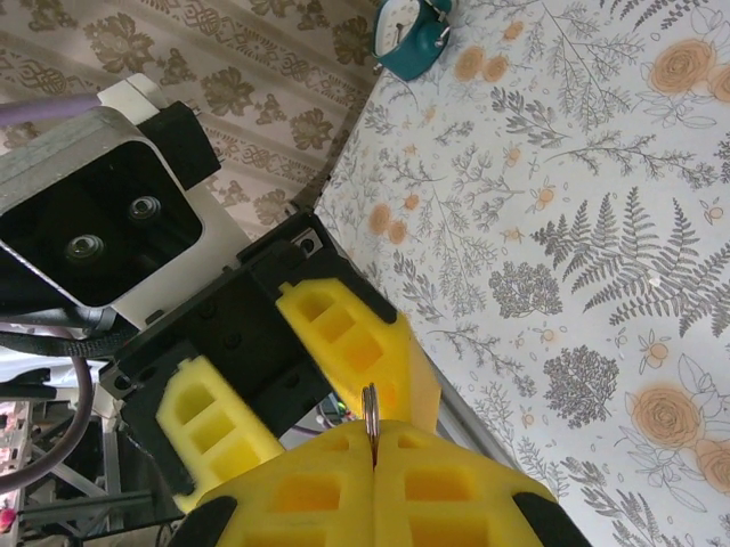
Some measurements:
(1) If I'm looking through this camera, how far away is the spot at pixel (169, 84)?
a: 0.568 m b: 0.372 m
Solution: a: 0.568 m
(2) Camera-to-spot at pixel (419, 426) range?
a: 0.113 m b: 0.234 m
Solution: a: 0.113 m
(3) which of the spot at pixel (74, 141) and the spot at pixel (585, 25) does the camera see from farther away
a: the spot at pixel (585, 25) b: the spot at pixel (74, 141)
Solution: a: the spot at pixel (585, 25)
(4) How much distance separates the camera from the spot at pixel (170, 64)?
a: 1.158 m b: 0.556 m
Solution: b: 0.556 m
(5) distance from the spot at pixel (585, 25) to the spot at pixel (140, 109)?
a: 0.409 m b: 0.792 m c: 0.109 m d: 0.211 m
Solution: a: 0.409 m
